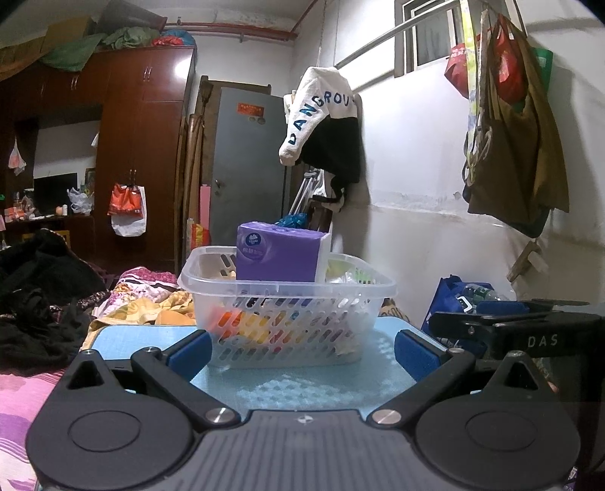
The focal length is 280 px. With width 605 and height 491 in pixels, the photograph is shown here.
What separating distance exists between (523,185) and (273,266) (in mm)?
598

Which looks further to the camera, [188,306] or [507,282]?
[188,306]

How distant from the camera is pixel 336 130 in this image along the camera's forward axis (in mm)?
1390

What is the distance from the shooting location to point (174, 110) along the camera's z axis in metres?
1.977

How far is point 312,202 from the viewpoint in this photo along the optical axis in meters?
1.943

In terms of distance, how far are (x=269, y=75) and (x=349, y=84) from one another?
1634 millimetres

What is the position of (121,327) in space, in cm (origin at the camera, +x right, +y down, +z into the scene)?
(-30.0, 9.7, 39.1)

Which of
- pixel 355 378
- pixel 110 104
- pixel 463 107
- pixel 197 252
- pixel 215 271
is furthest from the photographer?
pixel 110 104

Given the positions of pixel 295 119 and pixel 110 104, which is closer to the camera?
pixel 295 119

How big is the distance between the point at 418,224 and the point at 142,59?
8.631ft

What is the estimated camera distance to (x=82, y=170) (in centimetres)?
213.7

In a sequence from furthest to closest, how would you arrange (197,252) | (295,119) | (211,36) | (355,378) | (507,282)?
1. (211,36)
2. (295,119)
3. (507,282)
4. (197,252)
5. (355,378)

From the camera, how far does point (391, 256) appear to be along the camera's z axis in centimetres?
127.8

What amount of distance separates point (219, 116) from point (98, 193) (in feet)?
4.491

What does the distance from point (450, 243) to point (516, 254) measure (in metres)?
0.294

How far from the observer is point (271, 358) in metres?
0.364

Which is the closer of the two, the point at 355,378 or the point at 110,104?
the point at 355,378

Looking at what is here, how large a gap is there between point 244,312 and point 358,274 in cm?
23.3

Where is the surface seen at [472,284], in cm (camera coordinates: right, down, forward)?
(55.1, 5.1, 79.0)

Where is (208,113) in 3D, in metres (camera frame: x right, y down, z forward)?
(-0.967, -1.606, 2.471)

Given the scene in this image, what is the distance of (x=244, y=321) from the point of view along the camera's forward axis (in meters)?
0.334

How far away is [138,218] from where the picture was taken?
6.815 feet

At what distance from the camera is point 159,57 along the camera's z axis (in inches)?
68.43
